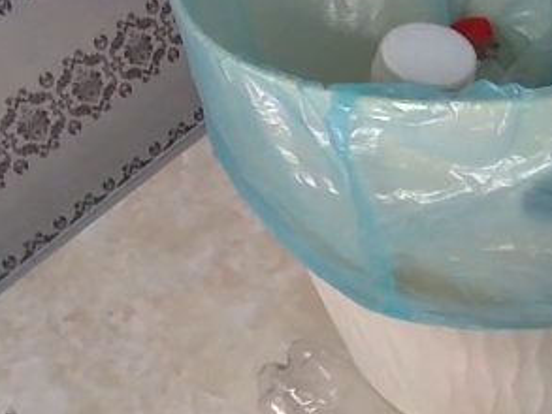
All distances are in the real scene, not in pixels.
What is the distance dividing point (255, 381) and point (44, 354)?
0.172 meters

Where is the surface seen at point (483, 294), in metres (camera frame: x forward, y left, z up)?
(0.246, -0.068, -0.029)

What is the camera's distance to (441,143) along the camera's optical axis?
0.200 m

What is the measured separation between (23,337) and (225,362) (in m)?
0.173

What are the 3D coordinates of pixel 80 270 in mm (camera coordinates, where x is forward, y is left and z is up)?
(611, 162, -52)

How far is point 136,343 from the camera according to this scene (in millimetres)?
546

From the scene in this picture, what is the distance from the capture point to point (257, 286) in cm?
55.3

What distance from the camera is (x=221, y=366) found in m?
0.515

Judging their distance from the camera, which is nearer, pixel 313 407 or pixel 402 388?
pixel 402 388

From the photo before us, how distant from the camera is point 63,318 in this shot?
57.9cm

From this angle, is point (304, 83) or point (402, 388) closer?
point (304, 83)

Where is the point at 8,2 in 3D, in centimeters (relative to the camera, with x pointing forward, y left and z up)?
(58.3, 21.3, 16.3)

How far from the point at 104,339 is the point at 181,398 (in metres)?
0.087

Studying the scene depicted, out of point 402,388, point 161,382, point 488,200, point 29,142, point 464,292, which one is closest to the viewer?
point 488,200

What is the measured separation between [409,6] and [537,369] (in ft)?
0.729

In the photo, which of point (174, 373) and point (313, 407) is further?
point (174, 373)

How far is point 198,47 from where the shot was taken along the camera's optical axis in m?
0.250

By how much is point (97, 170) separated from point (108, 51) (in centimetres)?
11.8

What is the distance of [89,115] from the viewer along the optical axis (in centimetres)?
68.0

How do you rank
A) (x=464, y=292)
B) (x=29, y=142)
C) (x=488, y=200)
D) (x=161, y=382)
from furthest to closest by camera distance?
(x=29, y=142), (x=161, y=382), (x=464, y=292), (x=488, y=200)

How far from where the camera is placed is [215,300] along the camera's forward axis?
1.821ft

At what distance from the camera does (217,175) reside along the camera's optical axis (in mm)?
644

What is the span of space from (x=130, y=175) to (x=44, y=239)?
0.105m
